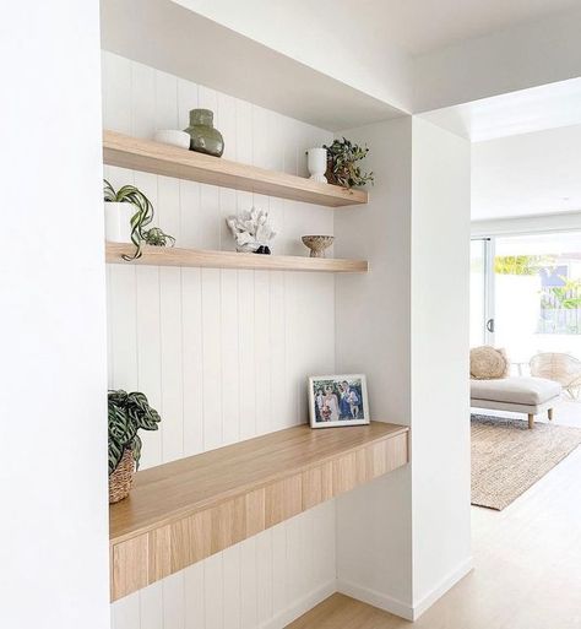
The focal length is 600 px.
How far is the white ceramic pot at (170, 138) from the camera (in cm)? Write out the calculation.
Endpoints: (155, 133), (190, 143)
Actual size ≈ 11.9 cm
Size in the image = sqrt((190 - 155)^2 + (143 - 133)^2) = 36 px
Distance from the camera = focal length * actual size / size in the image = 600 * 11.9 / 36 = 198.3 cm
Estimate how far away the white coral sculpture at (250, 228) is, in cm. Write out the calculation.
Endpoints: (228, 230), (274, 230)
Actual size ≈ 17.8 cm
Size in the image = 274 - 228 = 46 px
Distance from the camera = focal length * actual size / size in the image = 600 * 17.8 / 46 = 232.2 cm
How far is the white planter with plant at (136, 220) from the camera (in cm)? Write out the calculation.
Endpoints: (106, 179), (131, 261)
Actual size ≈ 25.6 cm
Size in the image = sqrt((131 - 106)^2 + (261 - 179)^2) = 86 px
Distance from the camera = focal length * actual size / size in the image = 600 * 25.6 / 86 = 178.6 cm
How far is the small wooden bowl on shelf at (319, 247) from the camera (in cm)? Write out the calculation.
Endpoints: (301, 239), (334, 239)
Actual size ≈ 14.8 cm
Size in the image = 334 - 301 = 33 px
Distance from the camera = focal length * actual size / size in the image = 600 * 14.8 / 33 = 269.1 cm
